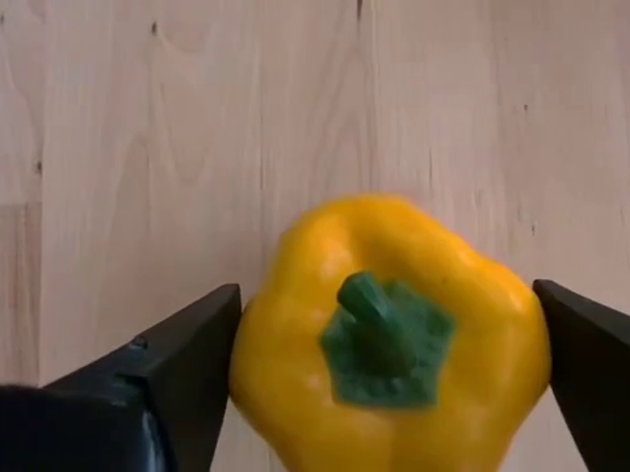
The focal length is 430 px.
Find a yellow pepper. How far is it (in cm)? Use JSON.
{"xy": [390, 373], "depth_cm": 8.0}
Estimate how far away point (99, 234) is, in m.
0.162
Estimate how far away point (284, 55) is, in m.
0.162
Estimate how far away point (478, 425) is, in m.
0.077
